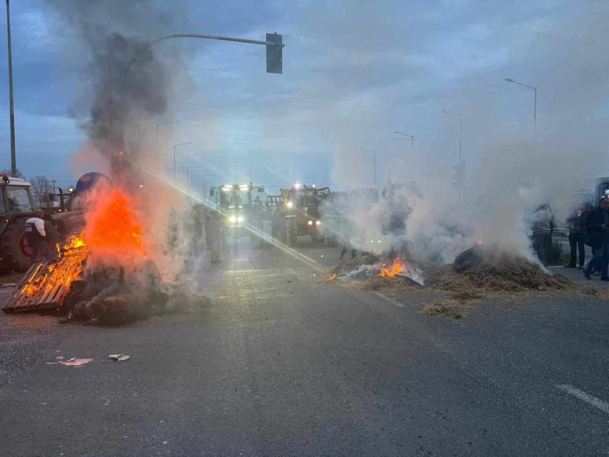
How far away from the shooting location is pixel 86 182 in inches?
424

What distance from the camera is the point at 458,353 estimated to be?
5.83 m

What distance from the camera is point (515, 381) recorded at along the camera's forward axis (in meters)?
4.88

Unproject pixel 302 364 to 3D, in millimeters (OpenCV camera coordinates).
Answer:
(-23, 1534, 5527)

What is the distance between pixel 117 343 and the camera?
6492 millimetres

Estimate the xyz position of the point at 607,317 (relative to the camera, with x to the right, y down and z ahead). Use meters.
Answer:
(4.63, 1.36, 7.49)

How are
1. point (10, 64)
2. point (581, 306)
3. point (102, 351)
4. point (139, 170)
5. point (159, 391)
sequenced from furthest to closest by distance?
1. point (10, 64)
2. point (139, 170)
3. point (581, 306)
4. point (102, 351)
5. point (159, 391)

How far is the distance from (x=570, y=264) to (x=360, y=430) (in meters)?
11.8

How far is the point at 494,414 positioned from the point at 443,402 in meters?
0.44

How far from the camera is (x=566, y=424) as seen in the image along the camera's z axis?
3943 millimetres

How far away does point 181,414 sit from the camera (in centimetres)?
423

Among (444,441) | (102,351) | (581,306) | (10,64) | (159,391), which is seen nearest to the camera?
(444,441)

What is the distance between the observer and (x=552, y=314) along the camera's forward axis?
7820mm

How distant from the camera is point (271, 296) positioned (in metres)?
9.80

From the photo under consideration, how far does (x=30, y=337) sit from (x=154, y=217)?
505cm

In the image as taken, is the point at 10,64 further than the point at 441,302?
Yes

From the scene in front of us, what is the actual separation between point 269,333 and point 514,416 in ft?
11.9

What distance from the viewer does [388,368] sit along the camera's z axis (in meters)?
5.34

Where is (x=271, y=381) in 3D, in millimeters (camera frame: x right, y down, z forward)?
(-337, 1565, 5012)

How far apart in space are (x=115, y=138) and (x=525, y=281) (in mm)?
10379

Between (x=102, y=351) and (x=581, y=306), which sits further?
(x=581, y=306)

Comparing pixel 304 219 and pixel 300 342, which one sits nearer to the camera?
pixel 300 342

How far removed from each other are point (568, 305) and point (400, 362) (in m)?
4.48
